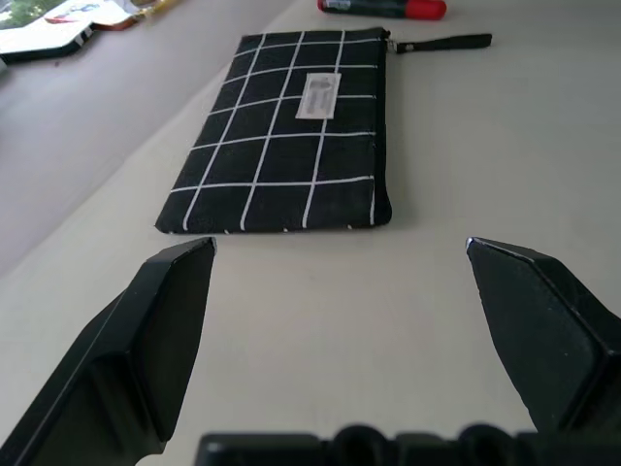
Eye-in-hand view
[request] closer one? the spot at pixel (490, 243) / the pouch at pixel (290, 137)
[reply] the spot at pixel (490, 243)
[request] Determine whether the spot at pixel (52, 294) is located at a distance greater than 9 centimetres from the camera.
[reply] Yes.
